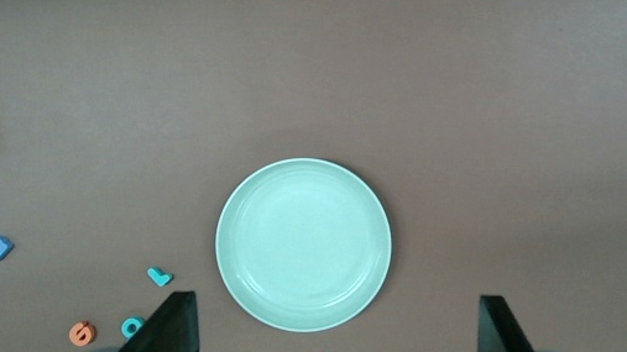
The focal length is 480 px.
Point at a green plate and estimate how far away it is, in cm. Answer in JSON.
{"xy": [303, 242], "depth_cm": 56.1}
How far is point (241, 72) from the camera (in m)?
0.562
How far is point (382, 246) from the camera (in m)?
0.551
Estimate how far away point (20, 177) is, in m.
0.564
